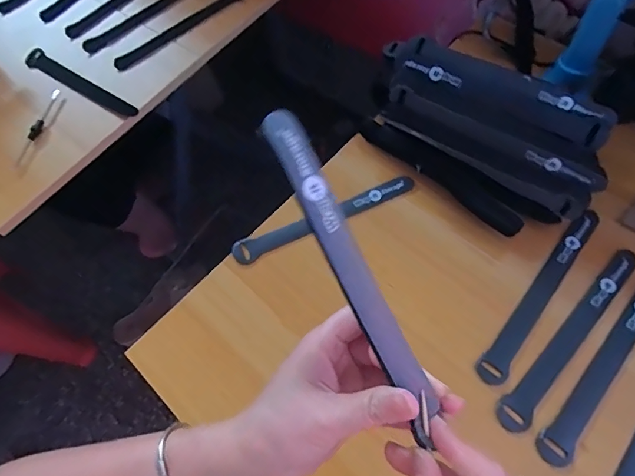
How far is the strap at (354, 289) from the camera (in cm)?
22.6
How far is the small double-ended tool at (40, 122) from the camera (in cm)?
47.4
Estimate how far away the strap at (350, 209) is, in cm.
43.3
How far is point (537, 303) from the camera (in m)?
0.377
